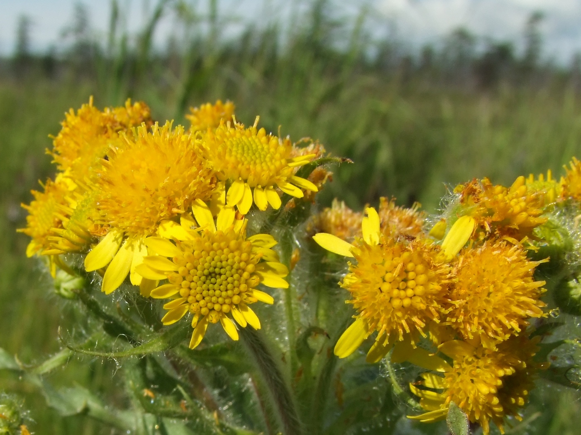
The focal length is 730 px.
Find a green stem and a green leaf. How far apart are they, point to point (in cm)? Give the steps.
Green stem: pixel (398, 386), depth ≈ 10.8 cm
Green leaf: pixel (146, 346), depth ≈ 10.0 cm
Offset across the image ≈ 3.6 cm
Depth offset = 10.8 - 10.0 = 0.8 cm
Total distance = sqrt(offset across the image^2 + depth offset^2) = sqrt(3.6^2 + 0.8^2) = 3.7 cm
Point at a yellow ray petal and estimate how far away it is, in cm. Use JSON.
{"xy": [118, 268], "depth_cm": 10.4}
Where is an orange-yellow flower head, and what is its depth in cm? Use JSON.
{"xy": [144, 195], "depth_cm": 10.6}
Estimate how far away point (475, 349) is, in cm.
10.8
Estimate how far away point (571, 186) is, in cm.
12.8
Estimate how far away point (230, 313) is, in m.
0.104
